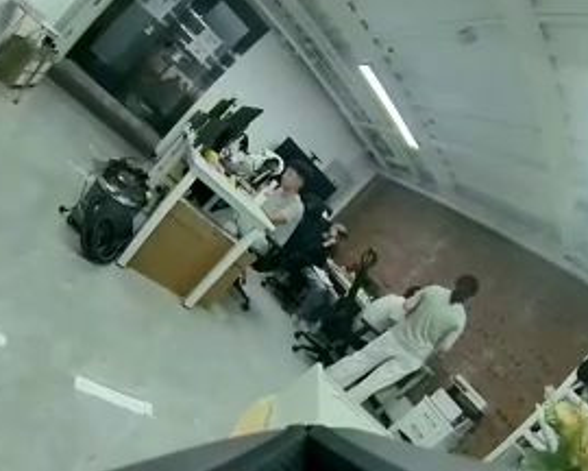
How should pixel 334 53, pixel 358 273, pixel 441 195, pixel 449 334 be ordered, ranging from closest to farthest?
pixel 449 334 → pixel 358 273 → pixel 334 53 → pixel 441 195

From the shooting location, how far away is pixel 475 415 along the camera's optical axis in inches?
91.41

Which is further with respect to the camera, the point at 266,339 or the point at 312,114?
the point at 312,114

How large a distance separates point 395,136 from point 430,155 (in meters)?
0.576

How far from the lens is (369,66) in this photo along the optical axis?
3165mm

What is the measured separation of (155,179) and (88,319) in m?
2.093

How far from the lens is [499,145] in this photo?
9.884 ft

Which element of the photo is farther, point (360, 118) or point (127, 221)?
point (360, 118)

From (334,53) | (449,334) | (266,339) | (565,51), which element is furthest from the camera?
(334,53)

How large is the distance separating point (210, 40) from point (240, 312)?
3735 millimetres

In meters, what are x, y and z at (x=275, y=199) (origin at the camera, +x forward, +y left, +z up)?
(2.571, 0.145, 0.283)

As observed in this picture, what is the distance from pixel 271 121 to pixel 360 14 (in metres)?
1.886

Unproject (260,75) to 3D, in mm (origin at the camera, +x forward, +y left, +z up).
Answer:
(4326, 464, 2210)

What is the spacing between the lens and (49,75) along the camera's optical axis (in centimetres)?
357.9

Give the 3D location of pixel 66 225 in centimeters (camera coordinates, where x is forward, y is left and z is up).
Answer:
(161.1, 124.8, 7.2)

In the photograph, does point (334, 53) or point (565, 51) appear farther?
point (334, 53)

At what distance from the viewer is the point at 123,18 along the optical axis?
3.741 m

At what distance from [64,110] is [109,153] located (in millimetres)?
744

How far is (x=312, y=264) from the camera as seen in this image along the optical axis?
12.669 feet

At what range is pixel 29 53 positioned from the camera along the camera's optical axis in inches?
87.25

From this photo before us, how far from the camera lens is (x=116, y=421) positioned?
3.047 feet

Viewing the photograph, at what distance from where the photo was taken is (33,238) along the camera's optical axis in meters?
1.302

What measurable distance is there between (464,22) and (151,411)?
125.06 inches
